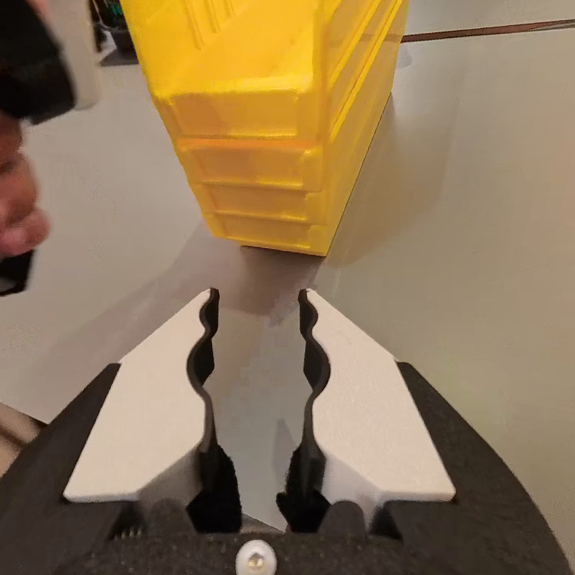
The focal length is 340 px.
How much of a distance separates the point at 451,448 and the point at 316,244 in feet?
0.635

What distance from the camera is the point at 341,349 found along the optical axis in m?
0.098

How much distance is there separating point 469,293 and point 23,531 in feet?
0.854

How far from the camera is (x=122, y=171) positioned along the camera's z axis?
42.7 cm

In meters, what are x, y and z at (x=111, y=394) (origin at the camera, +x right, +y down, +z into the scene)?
(-0.043, 0.026, 0.078)

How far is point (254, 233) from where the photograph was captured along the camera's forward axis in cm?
26.4

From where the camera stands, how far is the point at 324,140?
0.652 ft

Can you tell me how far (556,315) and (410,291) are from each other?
86 millimetres

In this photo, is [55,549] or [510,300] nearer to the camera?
[55,549]

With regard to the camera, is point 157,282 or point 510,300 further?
point 157,282

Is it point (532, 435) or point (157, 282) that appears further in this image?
point (157, 282)

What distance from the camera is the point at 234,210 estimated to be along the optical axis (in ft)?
0.819

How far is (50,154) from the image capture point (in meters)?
0.490

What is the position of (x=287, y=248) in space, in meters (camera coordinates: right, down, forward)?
(-0.001, -0.029, 0.267)

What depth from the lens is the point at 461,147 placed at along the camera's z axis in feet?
1.137

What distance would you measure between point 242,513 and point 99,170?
0.436 metres

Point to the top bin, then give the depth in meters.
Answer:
(230, 7), 0.252 meters

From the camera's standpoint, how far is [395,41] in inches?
13.95
